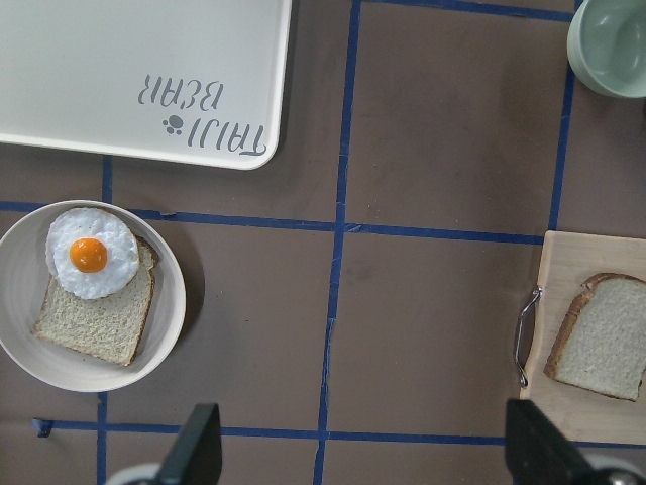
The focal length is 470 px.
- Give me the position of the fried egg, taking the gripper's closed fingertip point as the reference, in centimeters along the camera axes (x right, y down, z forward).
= [-24.3, -5.3, 29.5]
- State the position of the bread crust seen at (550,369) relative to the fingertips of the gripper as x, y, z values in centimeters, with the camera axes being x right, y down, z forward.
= [23.4, 8.3, 35.5]
